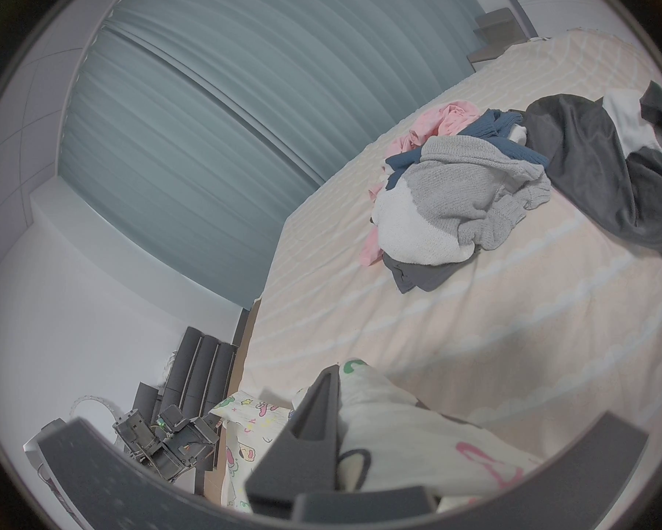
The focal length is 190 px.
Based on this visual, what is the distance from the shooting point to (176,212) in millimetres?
1290

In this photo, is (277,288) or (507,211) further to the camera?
(277,288)

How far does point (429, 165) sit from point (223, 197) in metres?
1.449

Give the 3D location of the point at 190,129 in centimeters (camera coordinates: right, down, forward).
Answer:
(-91.9, -88.4, 90.8)

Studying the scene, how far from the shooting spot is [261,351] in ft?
1.637

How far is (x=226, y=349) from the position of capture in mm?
1662

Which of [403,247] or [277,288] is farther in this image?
[277,288]

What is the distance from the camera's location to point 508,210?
0.603 ft

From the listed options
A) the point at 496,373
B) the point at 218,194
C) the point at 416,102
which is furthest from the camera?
the point at 218,194

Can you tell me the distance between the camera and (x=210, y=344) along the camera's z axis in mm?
1576

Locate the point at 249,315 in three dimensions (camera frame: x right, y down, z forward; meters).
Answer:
(-0.922, 0.572, 2.028)

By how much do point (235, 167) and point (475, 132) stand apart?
4.417 ft

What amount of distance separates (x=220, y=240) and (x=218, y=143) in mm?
796

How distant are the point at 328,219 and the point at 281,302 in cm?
31.7

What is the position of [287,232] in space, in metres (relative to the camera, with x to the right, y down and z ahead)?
(-0.225, -0.168, 0.966)

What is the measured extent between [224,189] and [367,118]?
1.074 m

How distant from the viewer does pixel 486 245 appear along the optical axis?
0.201 meters

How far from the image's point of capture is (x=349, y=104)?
36.02 inches

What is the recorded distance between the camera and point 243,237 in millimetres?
1529

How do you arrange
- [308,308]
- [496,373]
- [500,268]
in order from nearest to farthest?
[496,373], [500,268], [308,308]

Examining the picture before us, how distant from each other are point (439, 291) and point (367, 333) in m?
0.124

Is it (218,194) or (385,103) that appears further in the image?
(218,194)

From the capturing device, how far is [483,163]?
176mm
